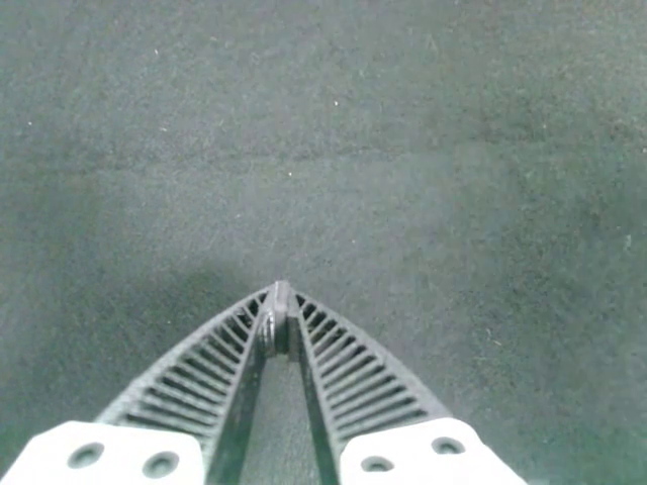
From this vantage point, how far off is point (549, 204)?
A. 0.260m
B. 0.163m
B.

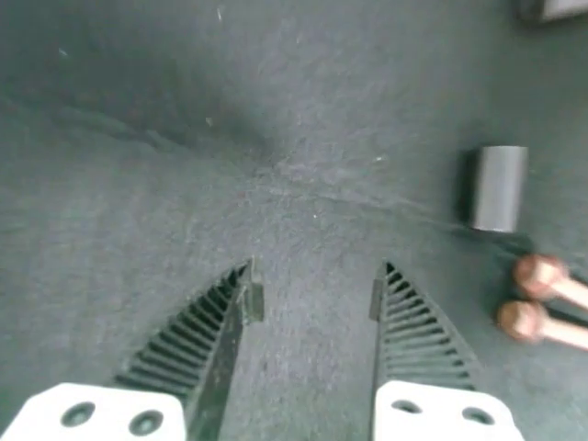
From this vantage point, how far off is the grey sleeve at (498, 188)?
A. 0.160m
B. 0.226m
A.

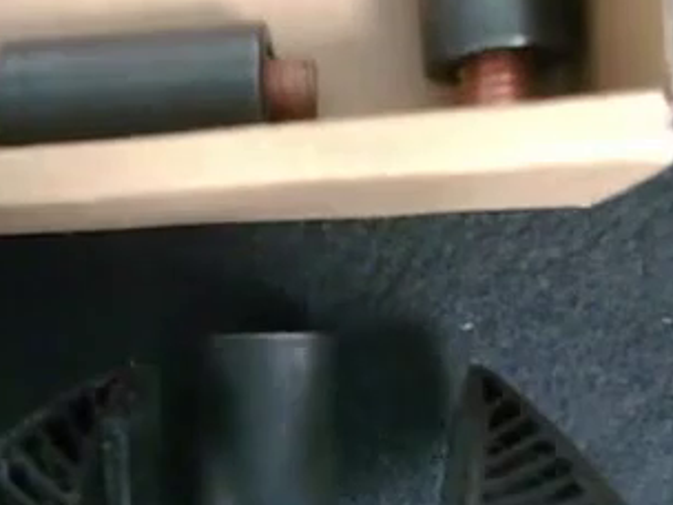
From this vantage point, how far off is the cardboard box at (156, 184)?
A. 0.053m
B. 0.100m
B.

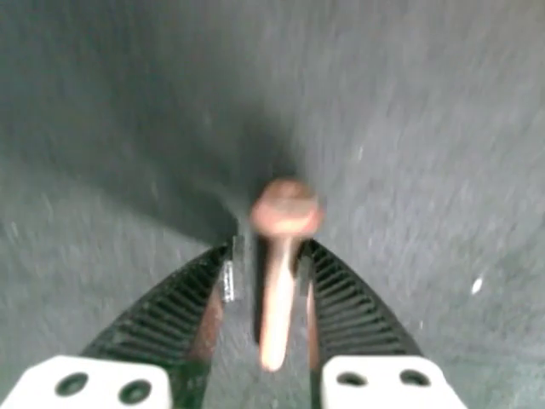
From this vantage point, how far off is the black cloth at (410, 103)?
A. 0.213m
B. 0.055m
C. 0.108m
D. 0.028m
C.

